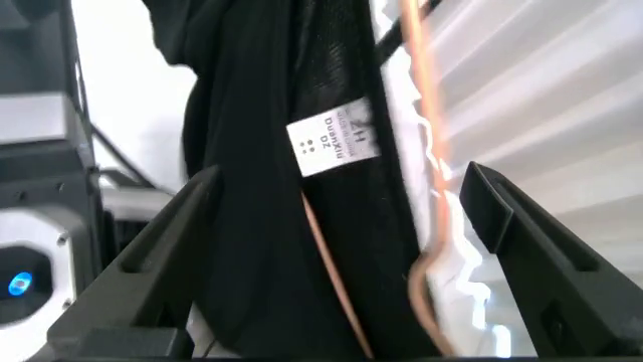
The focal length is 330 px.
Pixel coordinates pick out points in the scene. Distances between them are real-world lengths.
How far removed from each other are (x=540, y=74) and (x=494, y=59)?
7.23 inches

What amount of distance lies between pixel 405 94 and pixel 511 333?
1.099 meters

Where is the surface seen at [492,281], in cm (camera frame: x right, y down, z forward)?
(68.9, 39.9, 128.6)

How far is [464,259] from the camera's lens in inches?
53.93

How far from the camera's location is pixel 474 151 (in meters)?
1.331

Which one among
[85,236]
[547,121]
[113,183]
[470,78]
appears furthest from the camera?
[470,78]

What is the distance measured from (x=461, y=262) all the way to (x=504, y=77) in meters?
0.746

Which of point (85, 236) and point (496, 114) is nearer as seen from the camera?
point (85, 236)

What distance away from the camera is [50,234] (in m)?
0.304

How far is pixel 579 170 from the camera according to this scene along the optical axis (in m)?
0.979

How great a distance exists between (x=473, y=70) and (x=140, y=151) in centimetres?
125.6

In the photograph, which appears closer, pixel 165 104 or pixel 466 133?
pixel 165 104

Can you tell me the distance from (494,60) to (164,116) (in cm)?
120.0

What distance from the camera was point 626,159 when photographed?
869 mm

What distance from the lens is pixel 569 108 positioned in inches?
38.76

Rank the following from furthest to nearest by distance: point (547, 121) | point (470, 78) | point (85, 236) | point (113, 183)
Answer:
point (470, 78) > point (547, 121) > point (113, 183) > point (85, 236)

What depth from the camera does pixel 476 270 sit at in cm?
132.9

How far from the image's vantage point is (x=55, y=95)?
32.4cm

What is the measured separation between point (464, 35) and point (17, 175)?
1.426 m

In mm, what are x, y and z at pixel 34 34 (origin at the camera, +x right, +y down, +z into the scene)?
(-295, -151, 332)

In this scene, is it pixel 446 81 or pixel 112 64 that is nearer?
pixel 112 64

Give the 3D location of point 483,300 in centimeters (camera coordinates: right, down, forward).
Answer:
(67.7, 49.2, 133.2)

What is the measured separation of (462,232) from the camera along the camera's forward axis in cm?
139.5
